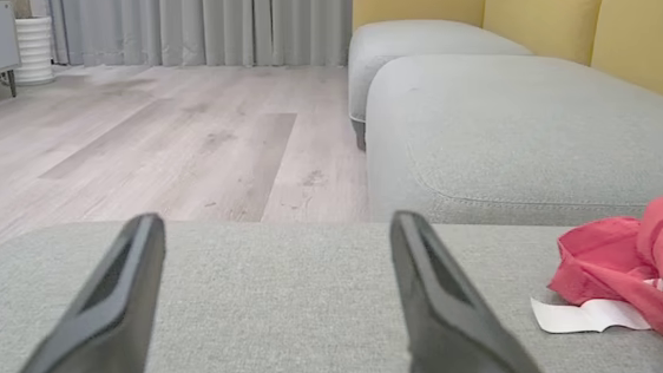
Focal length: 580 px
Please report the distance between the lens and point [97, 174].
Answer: Roughly 1.715 meters from the viewpoint.
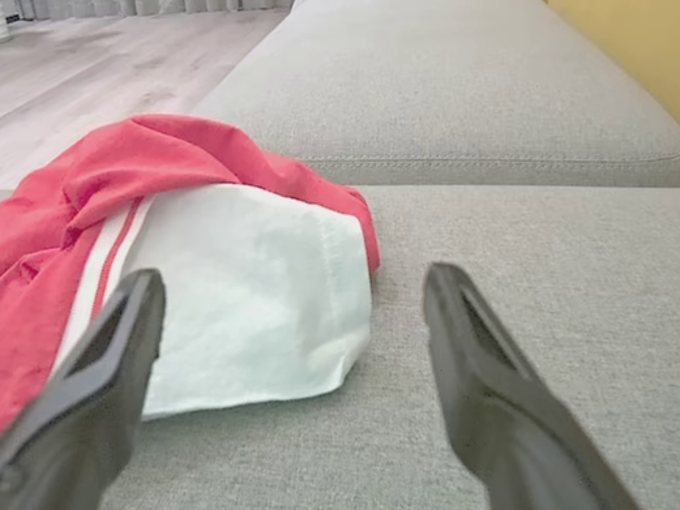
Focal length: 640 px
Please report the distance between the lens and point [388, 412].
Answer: Roughly 0.247 meters from the viewpoint.
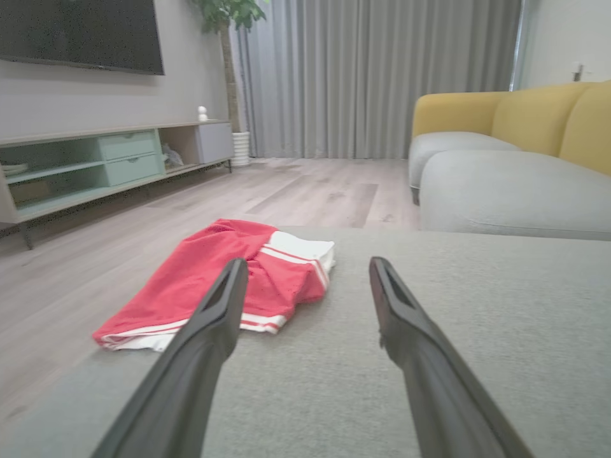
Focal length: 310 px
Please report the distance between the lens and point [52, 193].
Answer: Roughly 1.715 meters from the viewpoint.
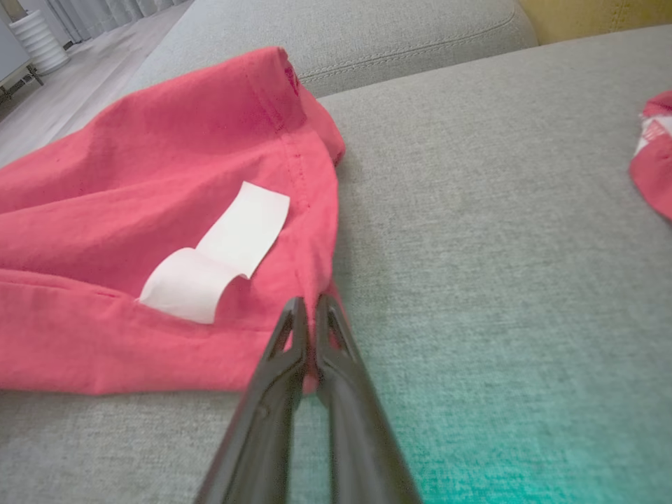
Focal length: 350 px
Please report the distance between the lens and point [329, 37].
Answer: Roughly 0.397 meters from the viewpoint.
